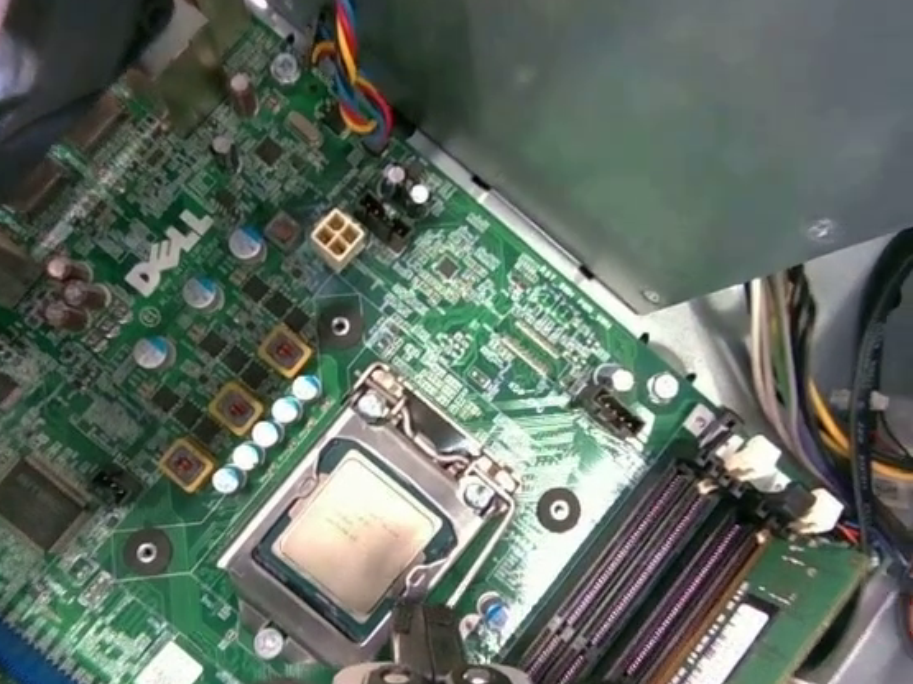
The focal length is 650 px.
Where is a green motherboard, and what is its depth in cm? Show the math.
Position in the image: (27, 482)
Endpoints: (49, 660), (466, 187)
Size in pixels = √((466 - 49)² + (660 - 187)²) = 631 px
Actual size ≈ 16.2 cm
Distance from the camera = focal length × actual size / size in pixels = 650 × 16.2 / 631 = 16.7 cm
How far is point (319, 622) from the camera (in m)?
0.162
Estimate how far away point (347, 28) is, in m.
0.111
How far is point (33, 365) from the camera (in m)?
0.165
